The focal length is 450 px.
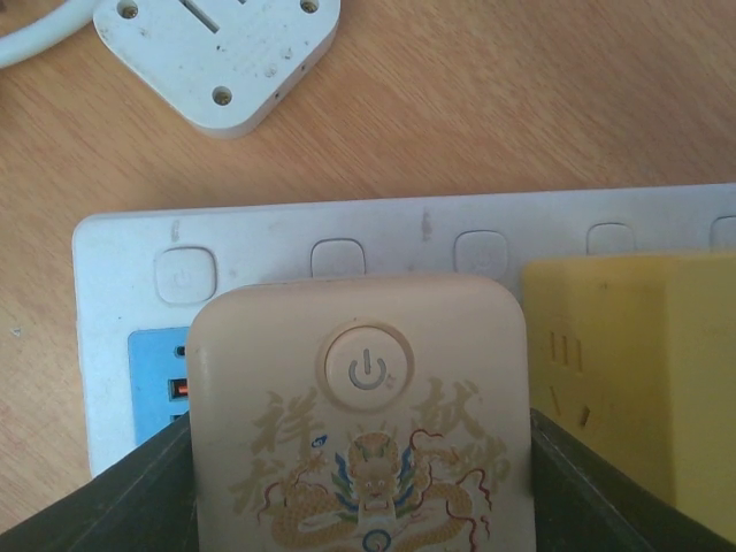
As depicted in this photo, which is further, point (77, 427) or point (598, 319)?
point (77, 427)

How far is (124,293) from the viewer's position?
12.3 centimetres

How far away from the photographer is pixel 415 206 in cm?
13.2

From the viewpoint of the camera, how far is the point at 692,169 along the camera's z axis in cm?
17.4

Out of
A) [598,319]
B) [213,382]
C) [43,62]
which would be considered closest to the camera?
[213,382]

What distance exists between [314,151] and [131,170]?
0.202 ft

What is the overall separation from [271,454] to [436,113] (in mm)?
133

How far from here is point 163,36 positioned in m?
0.14

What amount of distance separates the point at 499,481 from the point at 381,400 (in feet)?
0.07

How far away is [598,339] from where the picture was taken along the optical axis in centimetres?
9.5

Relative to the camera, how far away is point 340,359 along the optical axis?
0.224 ft

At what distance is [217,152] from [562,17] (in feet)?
0.45

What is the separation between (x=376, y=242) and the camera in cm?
13.0

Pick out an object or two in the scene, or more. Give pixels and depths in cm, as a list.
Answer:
- white power strip [253, 247]: 12.6 cm
- yellow cube adapter [633, 357]: 8.5 cm
- beige plug block [362, 391]: 6.9 cm

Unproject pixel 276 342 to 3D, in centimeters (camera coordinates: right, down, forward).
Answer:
(-1.3, 1.1, 6.9)

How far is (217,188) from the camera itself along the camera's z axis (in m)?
0.15

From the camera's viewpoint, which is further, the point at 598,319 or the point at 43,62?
the point at 43,62

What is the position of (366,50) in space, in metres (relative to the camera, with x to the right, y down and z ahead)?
(0.001, -0.079, 0.159)
